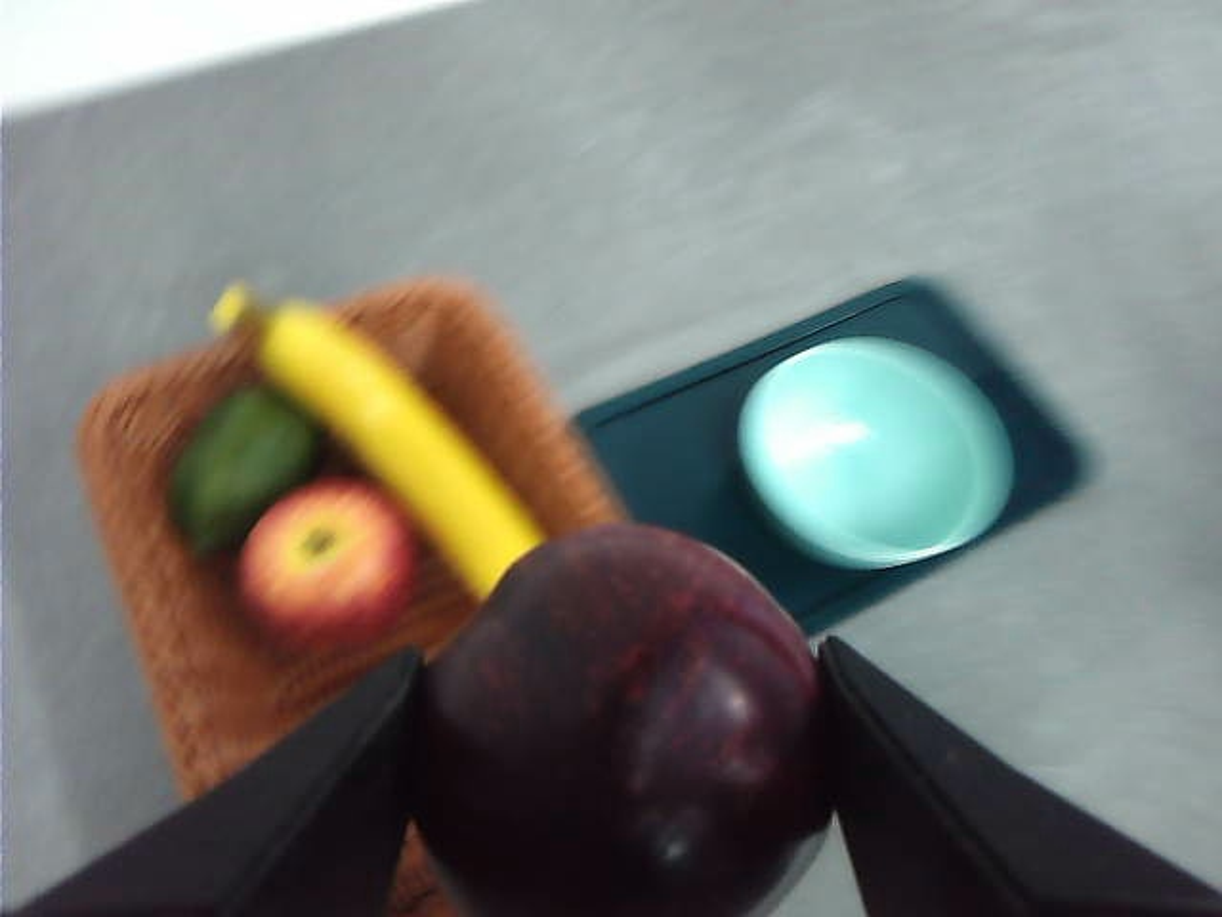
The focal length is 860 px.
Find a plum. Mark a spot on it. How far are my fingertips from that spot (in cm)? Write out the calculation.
Where the fingertips would meet: at (632, 668), depth ≈ 12.3 cm
Plum: at (623, 736), depth ≈ 9.8 cm
Forward = object depth - fingertip depth = 9.8 - 12.3 = -2.5 cm
Right of the fingertips ≈ -0.1 cm
Down from the fingertips ≈ 0.2 cm
Distance = √(forward² + right² + down²) = √((-2.5)² + (-0.1)² + 0.2²) = 2.5 cm
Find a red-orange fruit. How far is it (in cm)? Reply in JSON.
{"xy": [325, 558], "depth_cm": 35.0}
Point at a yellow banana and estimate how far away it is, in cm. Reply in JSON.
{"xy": [392, 442], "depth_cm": 39.7}
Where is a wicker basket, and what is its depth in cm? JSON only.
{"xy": [184, 667], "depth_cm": 34.6}
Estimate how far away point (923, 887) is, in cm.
8.5
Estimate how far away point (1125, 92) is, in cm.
67.5
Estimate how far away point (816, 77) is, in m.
0.648
